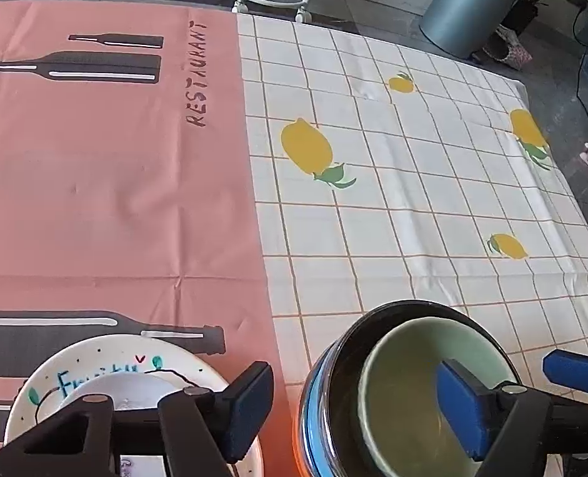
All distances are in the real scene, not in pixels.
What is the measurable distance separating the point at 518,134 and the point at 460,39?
1061mm

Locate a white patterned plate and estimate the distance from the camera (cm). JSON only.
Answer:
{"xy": [57, 386], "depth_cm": 22.8}

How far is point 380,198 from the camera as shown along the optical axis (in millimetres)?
409

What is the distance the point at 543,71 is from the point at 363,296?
186.2cm

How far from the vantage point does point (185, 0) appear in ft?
3.856

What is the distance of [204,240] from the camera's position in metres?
0.329

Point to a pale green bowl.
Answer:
(403,404)

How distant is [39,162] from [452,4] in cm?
145.4

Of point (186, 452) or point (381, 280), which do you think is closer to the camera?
point (186, 452)

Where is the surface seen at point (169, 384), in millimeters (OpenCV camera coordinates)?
(-70, 78, 239)

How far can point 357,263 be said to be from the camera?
0.360 metres

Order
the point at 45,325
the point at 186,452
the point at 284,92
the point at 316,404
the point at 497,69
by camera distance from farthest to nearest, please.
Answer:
the point at 497,69
the point at 284,92
the point at 45,325
the point at 316,404
the point at 186,452

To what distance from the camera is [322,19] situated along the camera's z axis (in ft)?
4.350

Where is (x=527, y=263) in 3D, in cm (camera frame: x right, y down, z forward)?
(23.4, 2.4, 42.7)

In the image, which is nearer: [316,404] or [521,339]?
[316,404]

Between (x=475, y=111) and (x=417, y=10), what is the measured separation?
1.231 m

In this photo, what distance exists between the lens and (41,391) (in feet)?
0.726

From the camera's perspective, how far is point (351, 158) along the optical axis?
0.425m

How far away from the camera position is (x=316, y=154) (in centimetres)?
41.2
